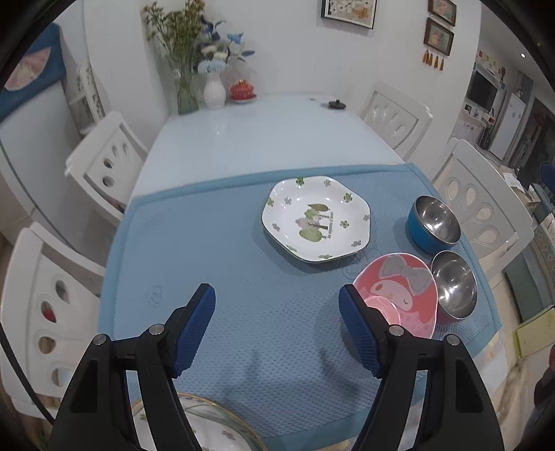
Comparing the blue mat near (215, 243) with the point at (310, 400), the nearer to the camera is the point at (310, 400).
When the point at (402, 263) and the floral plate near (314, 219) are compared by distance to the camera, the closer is the point at (402, 263).
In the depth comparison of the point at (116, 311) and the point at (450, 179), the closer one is the point at (116, 311).
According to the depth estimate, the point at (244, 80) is 72 cm from the camera.
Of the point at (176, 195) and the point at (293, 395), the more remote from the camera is the point at (176, 195).
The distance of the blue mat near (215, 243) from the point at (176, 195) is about 15 cm.
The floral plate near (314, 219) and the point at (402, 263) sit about 17 cm from each other.
